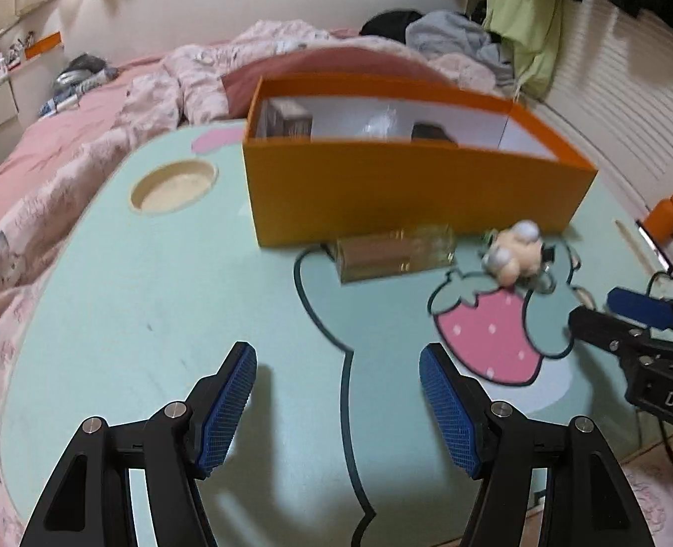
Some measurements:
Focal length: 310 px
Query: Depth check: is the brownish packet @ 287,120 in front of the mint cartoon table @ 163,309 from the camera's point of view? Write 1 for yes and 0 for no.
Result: 0
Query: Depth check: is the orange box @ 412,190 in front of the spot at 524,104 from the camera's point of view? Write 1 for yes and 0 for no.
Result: 1
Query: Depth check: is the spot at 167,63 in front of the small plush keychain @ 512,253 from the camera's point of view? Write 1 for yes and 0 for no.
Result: 0
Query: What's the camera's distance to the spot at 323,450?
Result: Approximately 10.8 centimeters.
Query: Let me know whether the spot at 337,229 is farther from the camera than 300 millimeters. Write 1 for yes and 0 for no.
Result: 0
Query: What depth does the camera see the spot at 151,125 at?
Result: Close to 39.7 centimeters.
